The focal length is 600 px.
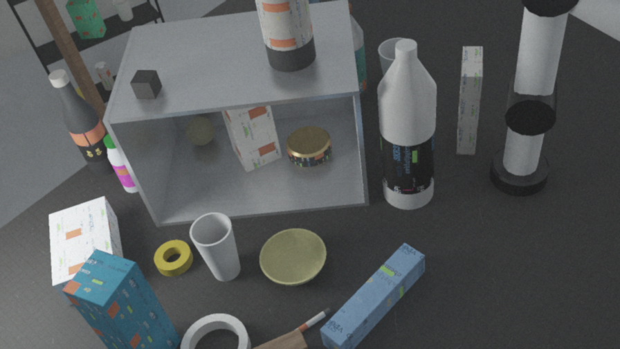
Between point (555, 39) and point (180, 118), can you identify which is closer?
point (555, 39)

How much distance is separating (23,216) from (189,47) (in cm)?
47.6

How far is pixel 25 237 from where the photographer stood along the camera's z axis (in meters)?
1.11

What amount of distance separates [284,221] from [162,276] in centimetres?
22.7

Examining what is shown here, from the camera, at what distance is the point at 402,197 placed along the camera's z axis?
1.02 meters

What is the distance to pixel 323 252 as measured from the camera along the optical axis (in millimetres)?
970

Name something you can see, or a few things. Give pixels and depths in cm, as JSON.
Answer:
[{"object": "box", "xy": [120, 304], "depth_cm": 76.6}, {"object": "can", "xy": [308, 146], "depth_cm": 111.9}, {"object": "cup", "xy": [219, 251], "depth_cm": 92.0}, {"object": "bottle", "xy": [82, 124], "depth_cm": 110.3}]

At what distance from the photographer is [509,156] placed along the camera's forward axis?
1003mm

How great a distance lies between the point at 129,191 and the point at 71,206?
115 mm

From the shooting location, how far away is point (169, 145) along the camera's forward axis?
1189 millimetres

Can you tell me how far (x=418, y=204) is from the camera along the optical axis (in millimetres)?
1034

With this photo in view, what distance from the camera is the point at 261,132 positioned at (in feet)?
3.59

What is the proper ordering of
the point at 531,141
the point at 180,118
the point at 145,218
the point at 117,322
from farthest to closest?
the point at 180,118
the point at 145,218
the point at 531,141
the point at 117,322

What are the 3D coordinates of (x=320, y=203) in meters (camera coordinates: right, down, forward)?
(0.018, 0.051, 1.068)

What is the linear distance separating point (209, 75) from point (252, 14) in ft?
0.57

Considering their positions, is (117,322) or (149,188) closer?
(117,322)

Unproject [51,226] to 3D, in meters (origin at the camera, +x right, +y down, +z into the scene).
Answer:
(-0.447, 0.090, 1.038)

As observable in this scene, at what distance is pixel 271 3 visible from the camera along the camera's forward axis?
0.84 m
